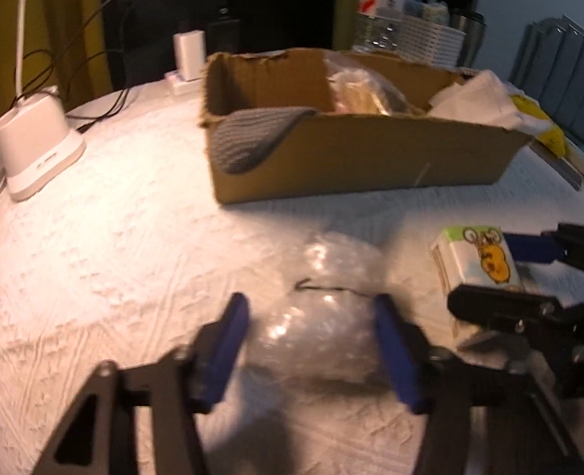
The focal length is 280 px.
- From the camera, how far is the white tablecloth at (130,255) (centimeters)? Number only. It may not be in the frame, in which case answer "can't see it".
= 14.6
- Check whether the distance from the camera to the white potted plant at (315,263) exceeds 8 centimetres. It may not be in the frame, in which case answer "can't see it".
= can't see it
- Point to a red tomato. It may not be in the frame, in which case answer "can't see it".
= can't see it
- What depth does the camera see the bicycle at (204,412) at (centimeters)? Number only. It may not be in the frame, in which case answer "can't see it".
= can't see it
